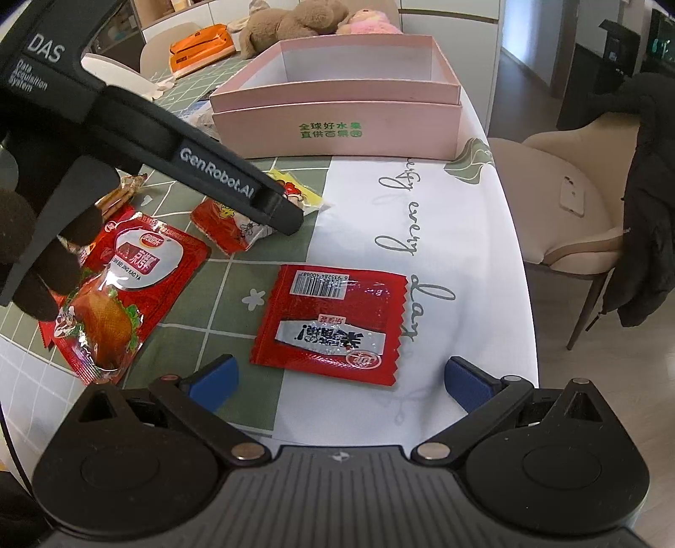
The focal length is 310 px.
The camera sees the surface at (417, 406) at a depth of 13.7 cm.
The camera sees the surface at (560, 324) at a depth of 93.1 cm.
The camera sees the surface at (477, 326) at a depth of 15.6 cm.
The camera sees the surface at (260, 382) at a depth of 15.2 cm.
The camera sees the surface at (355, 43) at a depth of 31.5 cm.
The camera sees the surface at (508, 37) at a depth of 246.5 cm.
